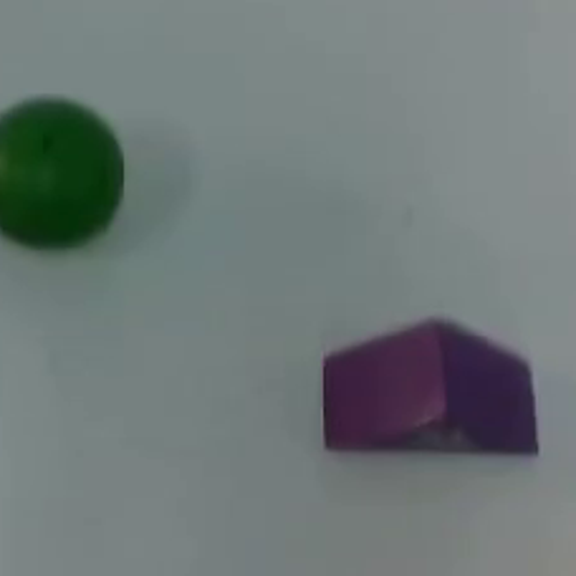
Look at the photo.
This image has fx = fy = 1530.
**How big is the purple block along its longest side?**
5.8 cm or so.

